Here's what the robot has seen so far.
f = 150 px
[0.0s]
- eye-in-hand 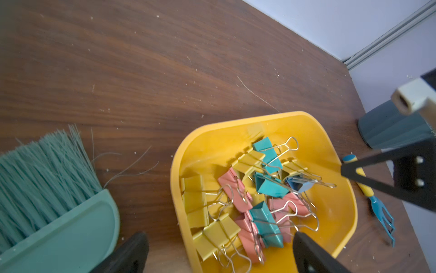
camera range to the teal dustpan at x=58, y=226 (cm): 12.2
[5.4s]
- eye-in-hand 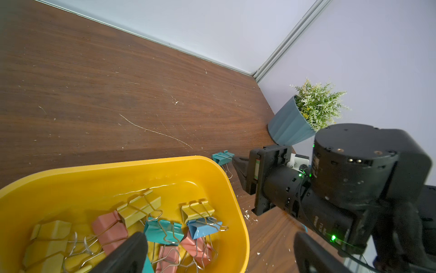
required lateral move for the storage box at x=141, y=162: left
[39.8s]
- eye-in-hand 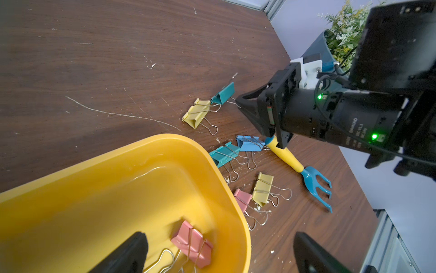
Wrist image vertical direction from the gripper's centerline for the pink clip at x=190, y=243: down
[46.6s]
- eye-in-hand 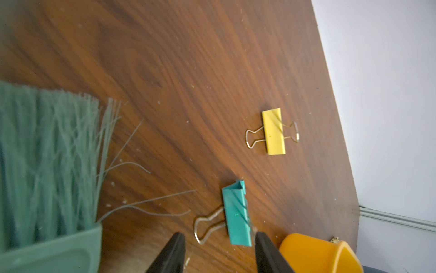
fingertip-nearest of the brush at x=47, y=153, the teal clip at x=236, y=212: teal clip
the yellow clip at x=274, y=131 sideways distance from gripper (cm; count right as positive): 6.7
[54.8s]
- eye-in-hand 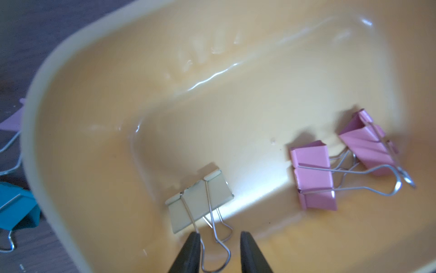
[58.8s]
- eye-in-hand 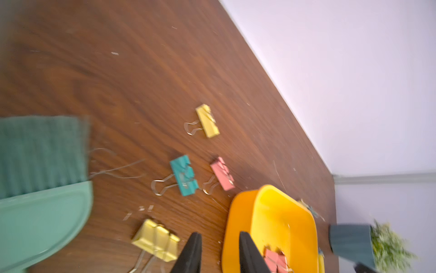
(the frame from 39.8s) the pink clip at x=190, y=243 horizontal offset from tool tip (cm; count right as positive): -3.3
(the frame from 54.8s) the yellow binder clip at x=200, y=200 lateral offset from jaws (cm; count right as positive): -1.5
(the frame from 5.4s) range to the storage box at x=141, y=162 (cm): 18.9
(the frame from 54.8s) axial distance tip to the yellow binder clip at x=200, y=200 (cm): 3.1
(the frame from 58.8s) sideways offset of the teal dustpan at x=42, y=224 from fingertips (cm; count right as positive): -15.4
